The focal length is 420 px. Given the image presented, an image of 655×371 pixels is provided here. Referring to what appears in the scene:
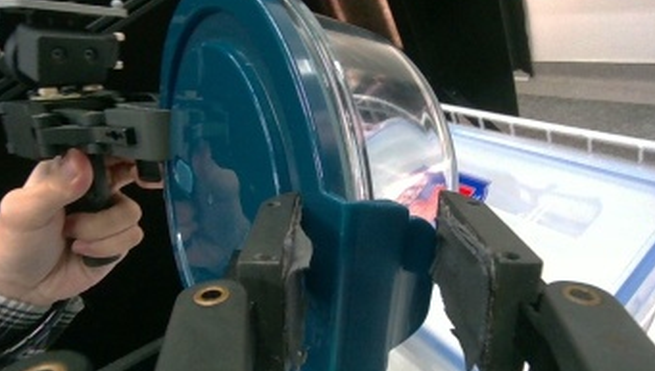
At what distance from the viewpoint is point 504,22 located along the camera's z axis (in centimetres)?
131.5

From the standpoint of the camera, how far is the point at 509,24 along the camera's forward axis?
66.74 inches

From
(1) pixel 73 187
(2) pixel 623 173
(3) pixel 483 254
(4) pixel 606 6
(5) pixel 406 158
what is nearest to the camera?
(3) pixel 483 254

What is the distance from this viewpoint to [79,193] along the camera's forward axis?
233mm

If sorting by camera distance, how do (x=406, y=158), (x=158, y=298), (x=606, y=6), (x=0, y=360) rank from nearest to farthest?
(x=406, y=158) < (x=0, y=360) < (x=158, y=298) < (x=606, y=6)

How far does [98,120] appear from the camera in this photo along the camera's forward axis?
214mm

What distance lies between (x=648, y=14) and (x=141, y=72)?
1585mm

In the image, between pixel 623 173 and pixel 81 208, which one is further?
pixel 81 208

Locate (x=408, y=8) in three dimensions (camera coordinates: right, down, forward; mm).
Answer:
(268, -585, 1398)

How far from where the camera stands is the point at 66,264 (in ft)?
0.897

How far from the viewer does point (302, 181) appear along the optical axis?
0.327 ft

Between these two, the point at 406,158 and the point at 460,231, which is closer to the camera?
the point at 460,231

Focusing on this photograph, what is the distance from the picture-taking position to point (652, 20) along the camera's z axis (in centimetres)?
138.3

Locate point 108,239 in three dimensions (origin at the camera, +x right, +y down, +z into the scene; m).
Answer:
(-0.141, 0.035, 0.270)

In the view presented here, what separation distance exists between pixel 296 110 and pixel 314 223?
27mm

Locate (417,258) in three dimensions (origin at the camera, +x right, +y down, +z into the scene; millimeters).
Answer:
(21, 17, 98)

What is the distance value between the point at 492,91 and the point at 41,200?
1.513m

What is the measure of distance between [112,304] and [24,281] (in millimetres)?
1014

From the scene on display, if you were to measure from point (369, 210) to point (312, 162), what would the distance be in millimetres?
18

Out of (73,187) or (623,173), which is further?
(73,187)

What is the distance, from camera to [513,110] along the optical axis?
4.972 feet

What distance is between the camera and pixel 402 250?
3.73 inches
